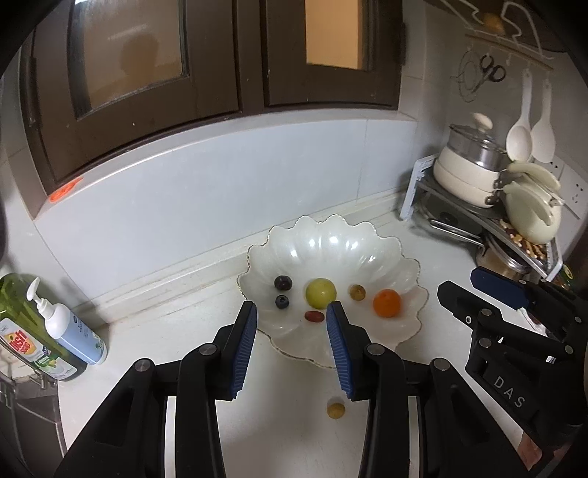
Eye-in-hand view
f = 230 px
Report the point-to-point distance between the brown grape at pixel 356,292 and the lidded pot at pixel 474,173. 13.4 in
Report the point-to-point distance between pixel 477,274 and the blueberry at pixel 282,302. 10.9 in
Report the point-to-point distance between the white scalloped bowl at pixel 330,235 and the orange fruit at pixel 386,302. 6.5 in
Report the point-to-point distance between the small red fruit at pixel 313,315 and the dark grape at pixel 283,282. 2.9 in
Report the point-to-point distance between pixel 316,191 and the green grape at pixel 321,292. 7.6 in
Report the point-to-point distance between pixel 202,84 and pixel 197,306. 14.3 in
